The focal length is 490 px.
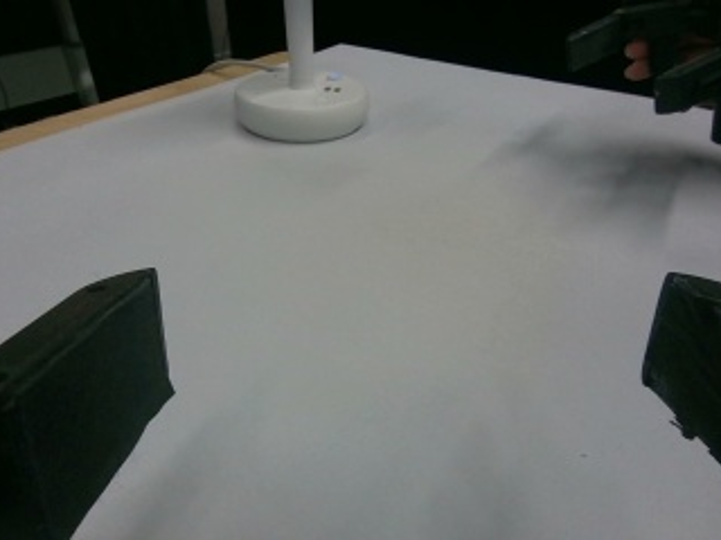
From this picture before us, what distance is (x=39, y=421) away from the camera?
2.52 inches

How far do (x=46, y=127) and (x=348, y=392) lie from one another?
1.445 feet

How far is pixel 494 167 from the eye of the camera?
0.378 meters

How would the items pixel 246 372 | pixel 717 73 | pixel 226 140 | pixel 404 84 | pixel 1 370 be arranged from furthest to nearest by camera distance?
pixel 404 84
pixel 226 140
pixel 717 73
pixel 246 372
pixel 1 370

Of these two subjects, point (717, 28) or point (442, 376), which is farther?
point (717, 28)

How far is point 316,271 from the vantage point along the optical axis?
265 mm

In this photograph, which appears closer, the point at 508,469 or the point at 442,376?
the point at 508,469

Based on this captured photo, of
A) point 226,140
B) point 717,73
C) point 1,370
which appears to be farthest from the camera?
point 226,140

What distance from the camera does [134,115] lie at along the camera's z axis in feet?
1.459

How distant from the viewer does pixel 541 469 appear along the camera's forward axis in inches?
6.87

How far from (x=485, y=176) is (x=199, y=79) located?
378 mm

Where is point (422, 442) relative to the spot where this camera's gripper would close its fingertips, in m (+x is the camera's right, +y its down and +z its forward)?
(0.014, 0.057, 0.068)

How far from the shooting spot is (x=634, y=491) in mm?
168

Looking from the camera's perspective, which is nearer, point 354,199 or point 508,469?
point 508,469

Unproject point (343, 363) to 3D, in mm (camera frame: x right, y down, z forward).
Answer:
(-7, 40, 212)

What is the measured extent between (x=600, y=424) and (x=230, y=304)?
0.560ft

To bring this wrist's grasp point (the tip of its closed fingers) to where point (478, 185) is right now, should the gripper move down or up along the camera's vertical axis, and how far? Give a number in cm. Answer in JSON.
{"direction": "up", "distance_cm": 6.8}

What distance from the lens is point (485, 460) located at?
0.176m

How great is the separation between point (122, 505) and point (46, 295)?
5.19 inches

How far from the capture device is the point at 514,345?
0.225 metres

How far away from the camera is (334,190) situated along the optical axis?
0.339 m

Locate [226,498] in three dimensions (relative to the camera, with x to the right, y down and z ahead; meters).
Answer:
(-0.045, 0.076, 0.162)

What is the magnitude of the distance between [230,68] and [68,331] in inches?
24.82

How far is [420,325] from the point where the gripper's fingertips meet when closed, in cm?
12.3

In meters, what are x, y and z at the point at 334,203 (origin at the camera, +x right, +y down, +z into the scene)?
(-0.017, -0.044, 0.324)

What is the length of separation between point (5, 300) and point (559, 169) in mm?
367

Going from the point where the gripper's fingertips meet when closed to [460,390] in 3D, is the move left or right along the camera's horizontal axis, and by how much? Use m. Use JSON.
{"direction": "right", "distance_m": 0.032}
